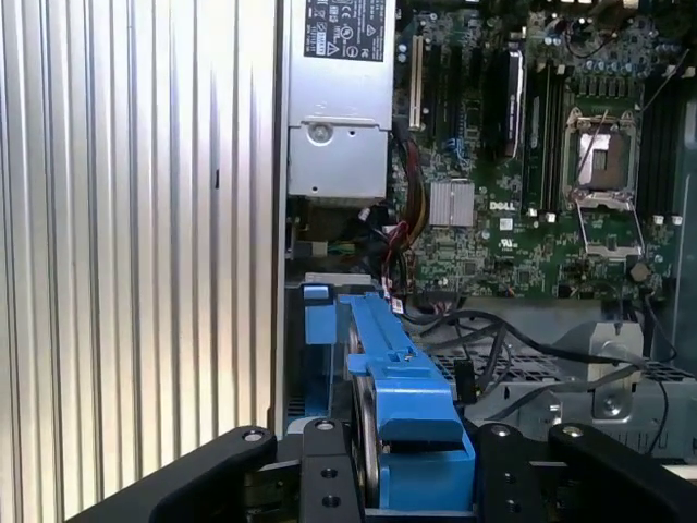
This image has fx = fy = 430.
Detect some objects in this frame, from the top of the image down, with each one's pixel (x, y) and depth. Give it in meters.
silver power supply unit: [342, 51]; 0.277 m
green computer motherboard: [524, 238]; 0.449 m
black cable: [399, 259]; 0.393 m
black cable: [422, 319]; 0.450 m
black cable: [646, 321]; 0.479 m
black cable: [489, 330]; 0.458 m
black cable: [548, 350]; 0.426 m
black cable: [564, 387]; 0.344 m

